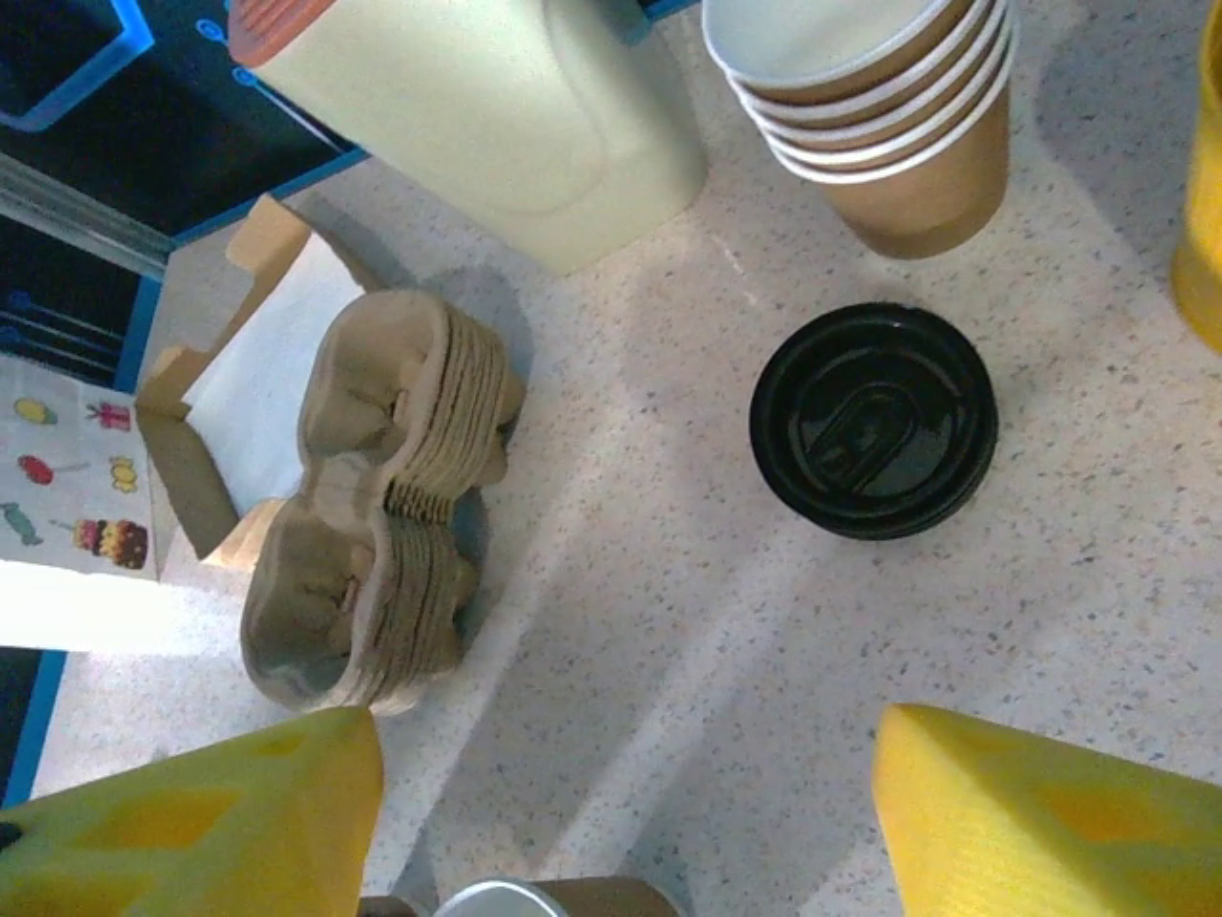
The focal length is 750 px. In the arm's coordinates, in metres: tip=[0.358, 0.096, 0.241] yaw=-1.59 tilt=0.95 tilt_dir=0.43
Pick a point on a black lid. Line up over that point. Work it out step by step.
Black lid: at (871, 405)
Going straight down, the gripper lands at: (949, 744)
Error right in the picture ≈ -0.004 m
Error up in the picture ≈ 0.127 m
Picture right, in the arm's axes = (cos(yaw), sin(yaw)) = (cos(-1.59), sin(-1.59)) = (-0.019, -1.000)
Picture up, in the arm's axes = (-sin(yaw), cos(yaw)) = (1.000, -0.019)
Move = error right * picture right + error up * picture up = -0.004 * (-0.019, -1.000) + 0.127 * (1.000, -0.019) = (0.127, 0.002) m
Goal = tip + move = (0.358, 0.096) + (0.127, 0.002) = (0.485, 0.098) m
Distance to move = sqrt(0.127^2 + 0.002^2) = 0.127 m
Lined up before the move (within 0.02 m)? 0.127 >= 0.02, so no
